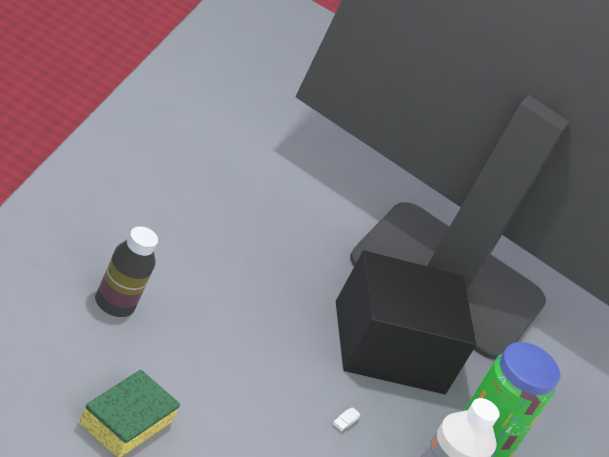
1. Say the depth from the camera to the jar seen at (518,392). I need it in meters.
approx. 2.00 m
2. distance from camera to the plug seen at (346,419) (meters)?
approx. 2.06 m
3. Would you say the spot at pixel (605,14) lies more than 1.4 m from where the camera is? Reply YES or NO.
YES
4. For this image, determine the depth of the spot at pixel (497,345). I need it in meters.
approx. 2.25 m
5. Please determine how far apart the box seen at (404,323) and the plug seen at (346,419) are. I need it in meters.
approx. 0.12 m
